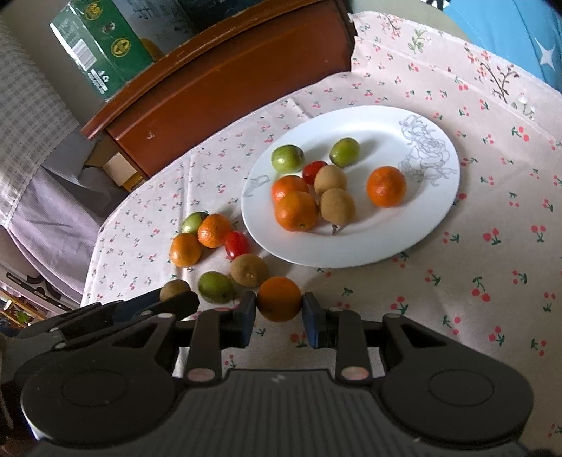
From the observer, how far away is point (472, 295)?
0.410 feet

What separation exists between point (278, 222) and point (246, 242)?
0.135 feet

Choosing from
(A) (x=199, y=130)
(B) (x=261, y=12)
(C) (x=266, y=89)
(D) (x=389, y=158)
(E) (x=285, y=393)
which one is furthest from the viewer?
(A) (x=199, y=130)

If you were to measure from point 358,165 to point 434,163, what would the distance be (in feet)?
0.24

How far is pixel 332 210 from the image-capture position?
0.18 m

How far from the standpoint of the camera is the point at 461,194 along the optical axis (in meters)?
0.17

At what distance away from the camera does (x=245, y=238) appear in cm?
23.0

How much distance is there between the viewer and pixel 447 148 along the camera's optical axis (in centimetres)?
18.0

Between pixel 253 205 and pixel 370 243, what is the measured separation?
11.8 cm

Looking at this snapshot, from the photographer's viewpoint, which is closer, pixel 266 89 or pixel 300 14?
pixel 300 14

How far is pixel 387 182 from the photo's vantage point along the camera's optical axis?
17.0cm

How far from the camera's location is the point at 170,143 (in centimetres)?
40.4

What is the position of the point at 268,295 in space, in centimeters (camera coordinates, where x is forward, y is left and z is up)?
(13.5, 0.5, -3.1)

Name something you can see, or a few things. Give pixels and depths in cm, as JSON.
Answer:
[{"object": "white plate", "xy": [351, 256], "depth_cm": 17.1}, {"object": "orange mandarin", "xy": [279, 299], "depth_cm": 13.3}]

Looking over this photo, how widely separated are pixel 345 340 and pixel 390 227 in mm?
122

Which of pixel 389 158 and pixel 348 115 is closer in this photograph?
pixel 389 158

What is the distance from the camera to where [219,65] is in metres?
0.33

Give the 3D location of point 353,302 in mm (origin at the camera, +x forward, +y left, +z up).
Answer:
(161, -49, -43)
